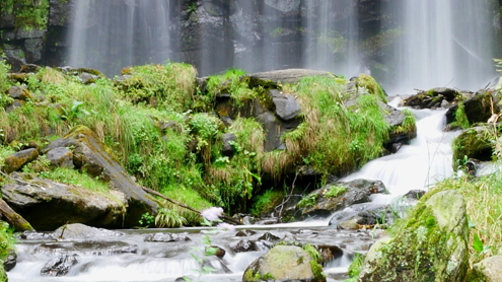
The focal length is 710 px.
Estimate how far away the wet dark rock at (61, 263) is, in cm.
670.7
